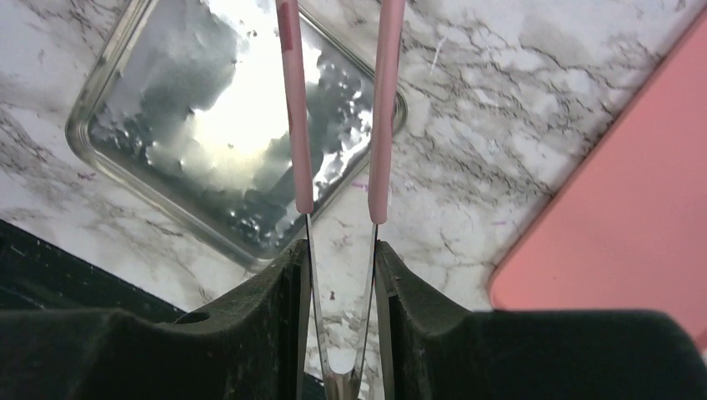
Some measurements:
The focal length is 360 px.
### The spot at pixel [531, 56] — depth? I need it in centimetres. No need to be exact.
25 centimeters

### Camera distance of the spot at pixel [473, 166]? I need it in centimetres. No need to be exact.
28 centimeters

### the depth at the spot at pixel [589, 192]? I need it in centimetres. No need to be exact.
28 centimeters

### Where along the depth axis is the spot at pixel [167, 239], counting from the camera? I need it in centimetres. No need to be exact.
30 centimeters

